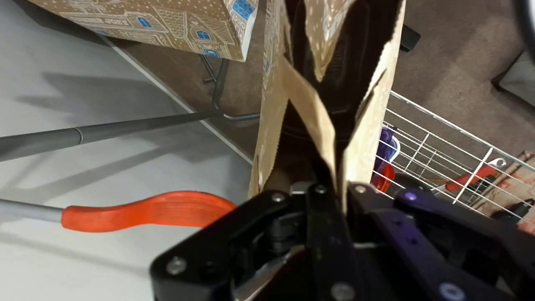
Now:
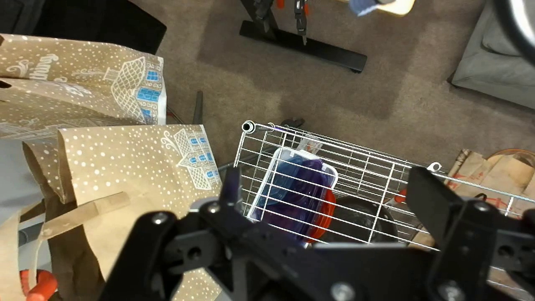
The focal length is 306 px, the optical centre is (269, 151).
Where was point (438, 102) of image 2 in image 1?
[476, 101]
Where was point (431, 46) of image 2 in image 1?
[486, 41]
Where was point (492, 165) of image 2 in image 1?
out of view
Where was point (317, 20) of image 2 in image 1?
out of view
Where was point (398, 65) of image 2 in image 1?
[448, 52]
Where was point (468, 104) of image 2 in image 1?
[504, 109]
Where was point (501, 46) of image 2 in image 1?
out of view
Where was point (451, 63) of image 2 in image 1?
[500, 64]
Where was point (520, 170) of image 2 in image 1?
out of view
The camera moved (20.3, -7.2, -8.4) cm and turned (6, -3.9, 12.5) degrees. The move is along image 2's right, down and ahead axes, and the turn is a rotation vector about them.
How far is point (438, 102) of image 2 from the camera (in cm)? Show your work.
Match in image 1: (476, 101)
Lens distortion: small
Corrected for the turn = (476, 101) rotated by (-6, 3.9, -12.5) degrees = (490, 85)
Disparity in x = 490 − 438 = 52 px
Pixels from centre = 490 − 269 = 221 px
Depth = (focal length × move right − pixels from centre × move ahead) / disparity = (306 × 20.3 − 221 × (-8.4)) / 52 = (6211.8 − (-1856.4)) / 52 = 8068.2 / 52 = 155.2 cm
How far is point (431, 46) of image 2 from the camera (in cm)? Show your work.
Match in image 1: (486, 41)
Lens distortion: small
Corrected for the turn = (486, 41) rotated by (-6, 3.9, -12.5) degrees = (483, 25)
Disparity in x = 483 − 431 = 52 px
Pixels from centre = 483 − 269 = 214 px
Depth = (focal length × move right − pixels from centre × move ahead) / disparity = (306 × 20.3 − 214 × (-8.4)) / 52 = (6211.8 − (-1797.6)) / 52 = 8009.4 / 52 = 154.0 cm
